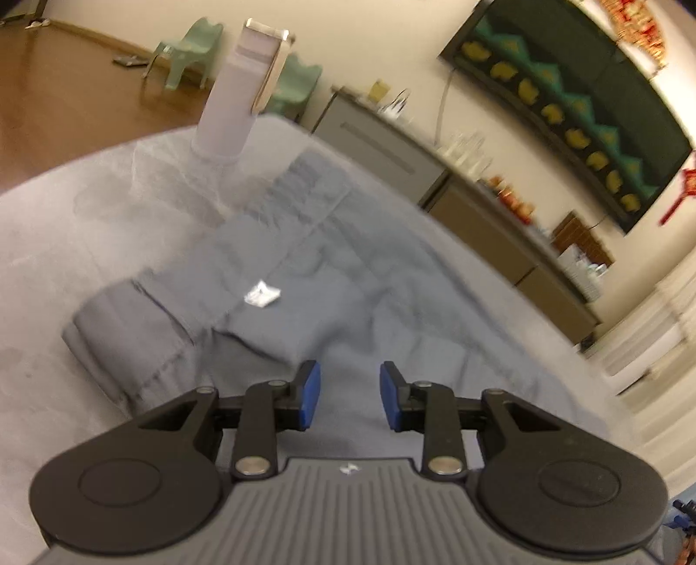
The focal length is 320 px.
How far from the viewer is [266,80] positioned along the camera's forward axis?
288mm

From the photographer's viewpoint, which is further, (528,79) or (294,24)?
(294,24)

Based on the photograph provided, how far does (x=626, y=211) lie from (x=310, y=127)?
1.851m

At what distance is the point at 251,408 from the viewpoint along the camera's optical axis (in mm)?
81

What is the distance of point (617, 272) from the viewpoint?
1492mm

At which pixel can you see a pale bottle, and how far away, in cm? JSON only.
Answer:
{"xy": [237, 94], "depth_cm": 28.7}

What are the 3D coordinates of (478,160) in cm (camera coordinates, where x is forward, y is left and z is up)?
(131.3, -56.2, 59.0)

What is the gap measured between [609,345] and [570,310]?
1.956 ft

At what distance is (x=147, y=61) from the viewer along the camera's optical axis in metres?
1.604

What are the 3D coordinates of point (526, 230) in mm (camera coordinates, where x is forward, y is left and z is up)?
(1334, -795, 275)

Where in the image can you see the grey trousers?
(331, 278)

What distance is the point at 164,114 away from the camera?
133.7 cm

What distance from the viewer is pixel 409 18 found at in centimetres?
123.0

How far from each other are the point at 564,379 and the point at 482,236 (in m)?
1.023

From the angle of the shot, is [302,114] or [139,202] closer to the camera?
[139,202]

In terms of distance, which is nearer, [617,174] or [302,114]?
[617,174]

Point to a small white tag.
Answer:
[261, 297]

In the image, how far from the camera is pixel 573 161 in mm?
1261

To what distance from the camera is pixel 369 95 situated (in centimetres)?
146.0

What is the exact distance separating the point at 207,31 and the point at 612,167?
2.617 meters

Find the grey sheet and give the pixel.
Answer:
(217, 279)
